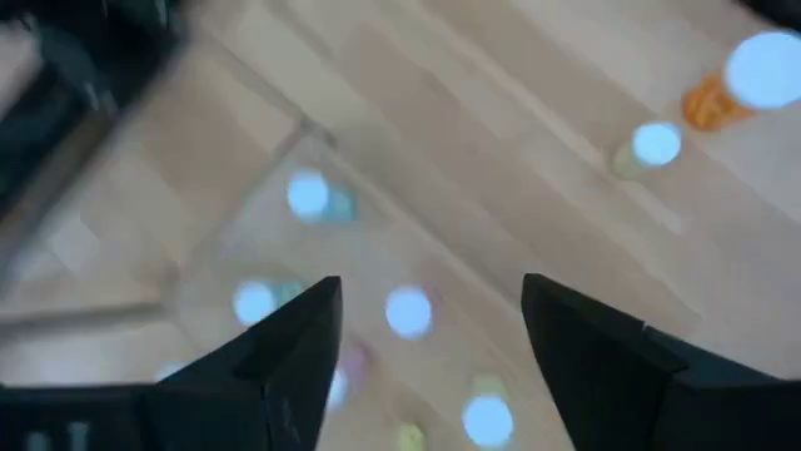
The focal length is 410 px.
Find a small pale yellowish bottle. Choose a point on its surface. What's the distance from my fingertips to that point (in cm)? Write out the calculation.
Where the fingertips would meet: at (439, 295), depth: about 10.9 cm
Small pale yellowish bottle: at (652, 149), depth: about 25.2 cm
Forward = object depth - fingertip depth = 25.2 - 10.9 = 14.3 cm
Right of the fingertips: about 14.7 cm
Down from the fingertips: about -6.6 cm
Straight-line distance = sqrt(forward^2 + right^2 + down^2) = sqrt(14.3^2 + 14.7^2 + (-6.6)^2) = 21.5 cm
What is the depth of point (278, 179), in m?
0.330
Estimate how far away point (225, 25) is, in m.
0.403
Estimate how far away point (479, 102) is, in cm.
34.1
